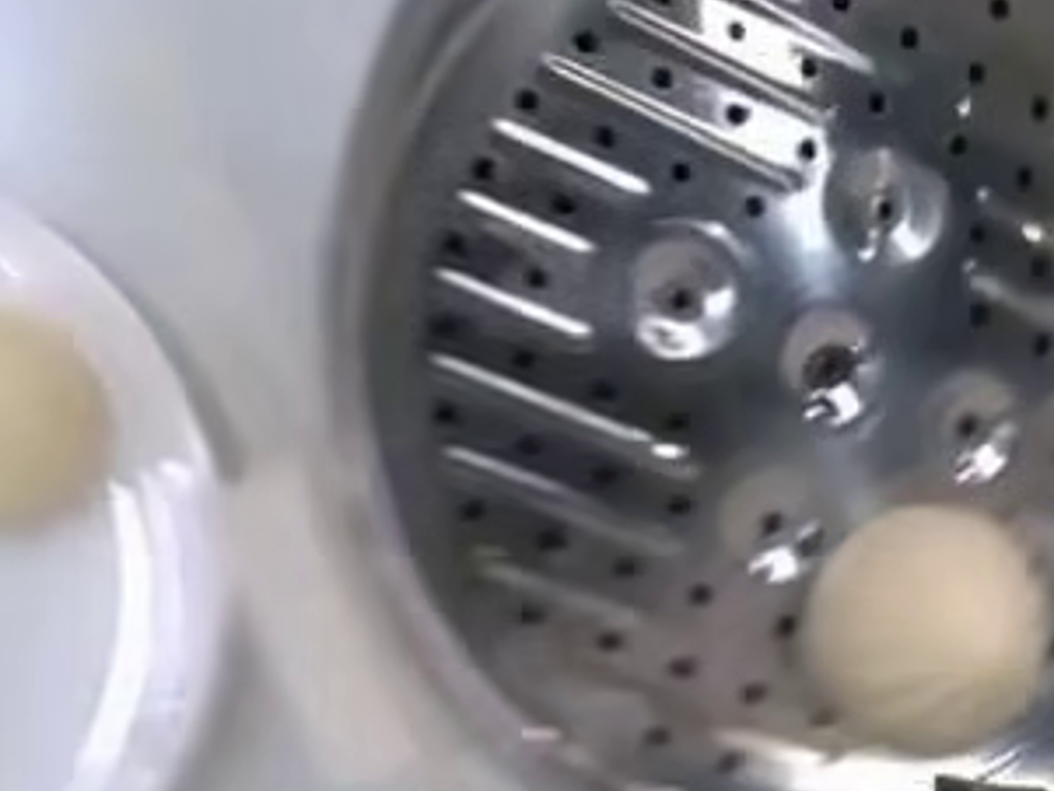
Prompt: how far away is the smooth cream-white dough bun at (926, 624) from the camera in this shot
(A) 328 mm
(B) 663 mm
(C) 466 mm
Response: A

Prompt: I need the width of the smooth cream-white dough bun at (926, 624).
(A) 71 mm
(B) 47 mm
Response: A

